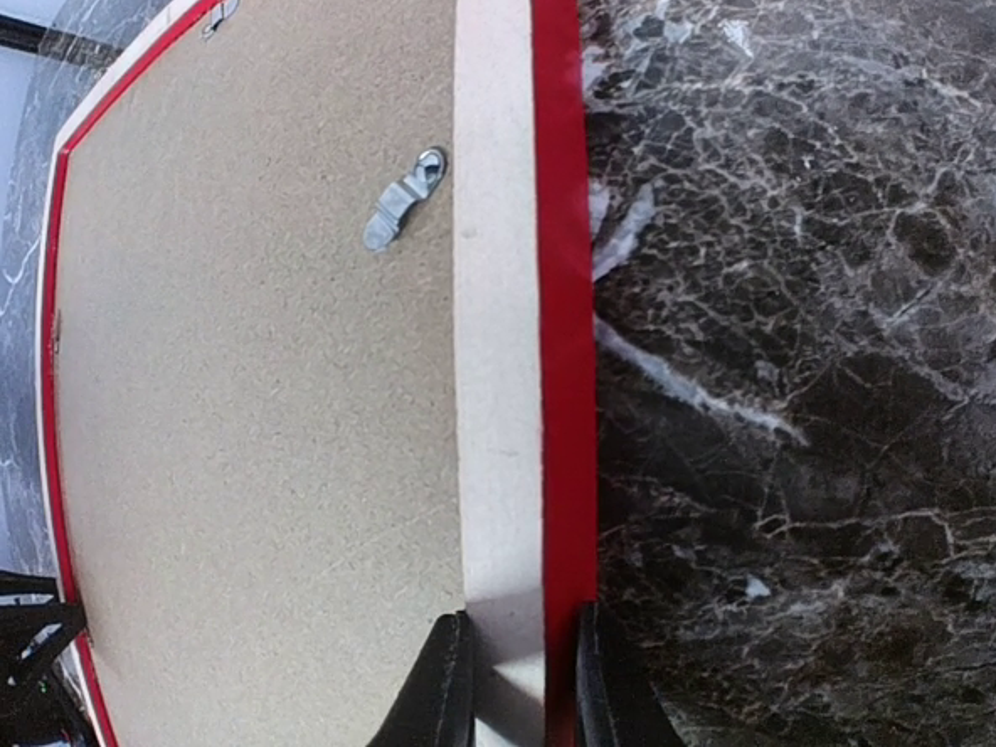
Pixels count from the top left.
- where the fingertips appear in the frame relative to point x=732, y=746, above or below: above
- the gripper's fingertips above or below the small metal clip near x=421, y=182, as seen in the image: below
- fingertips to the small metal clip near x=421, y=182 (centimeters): 8.9
